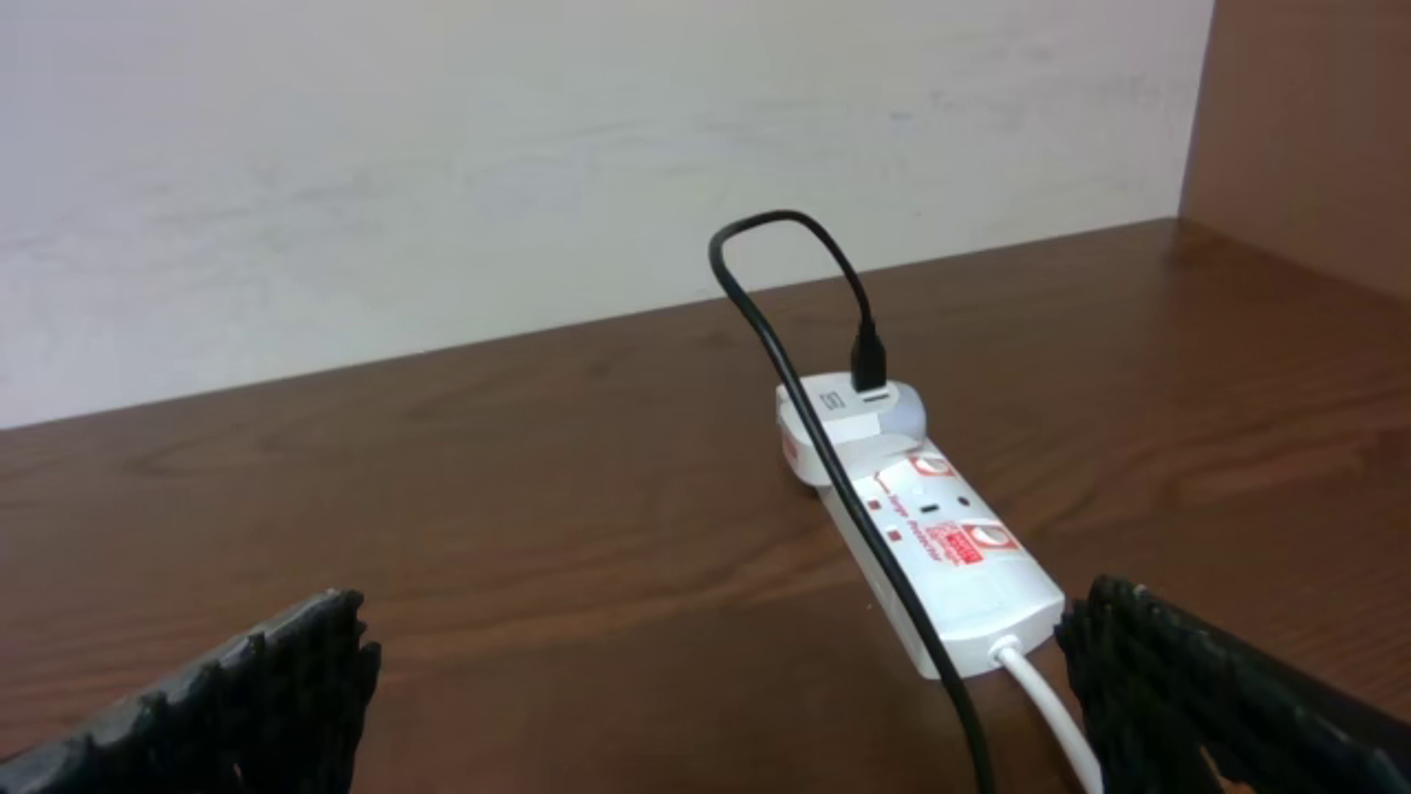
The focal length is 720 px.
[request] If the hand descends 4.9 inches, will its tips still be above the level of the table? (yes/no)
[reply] yes
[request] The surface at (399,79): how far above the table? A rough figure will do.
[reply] Its height is 8 inches.
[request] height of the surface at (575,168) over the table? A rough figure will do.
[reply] Its height is 5 inches.
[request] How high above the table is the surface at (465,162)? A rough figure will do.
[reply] Its height is 6 inches.
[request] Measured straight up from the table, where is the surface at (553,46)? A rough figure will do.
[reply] It's 9 inches up.
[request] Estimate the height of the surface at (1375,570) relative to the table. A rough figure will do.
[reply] Its height is 0 inches.
